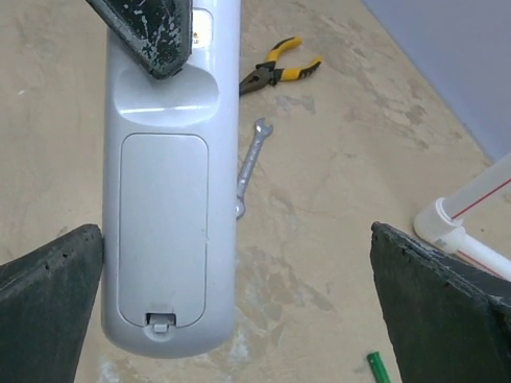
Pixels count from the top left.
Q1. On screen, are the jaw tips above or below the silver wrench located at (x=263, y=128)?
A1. The jaw tips appear below the silver wrench located at (x=263, y=128) in the picture.

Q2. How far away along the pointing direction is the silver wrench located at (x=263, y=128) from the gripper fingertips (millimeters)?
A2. Approx. 282 millimeters.

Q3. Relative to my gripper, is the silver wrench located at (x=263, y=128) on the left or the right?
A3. Right, judging by the image.

